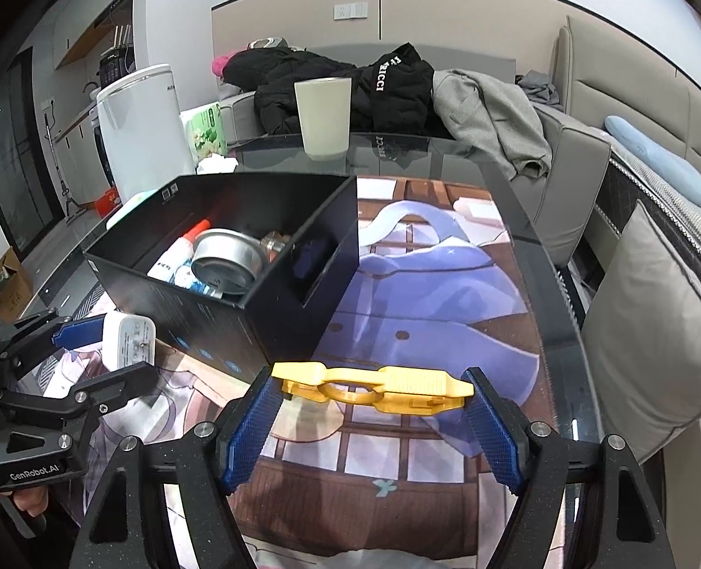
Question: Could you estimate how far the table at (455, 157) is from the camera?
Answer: It's about 422 millimetres away.

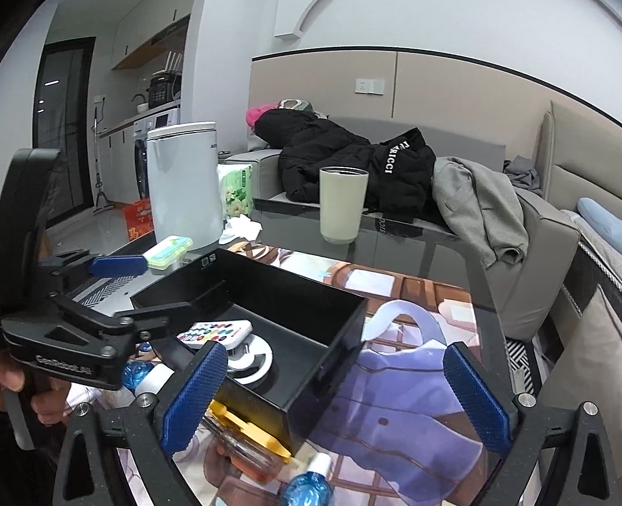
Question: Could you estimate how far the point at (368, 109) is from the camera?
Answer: It's about 1345 millimetres away.

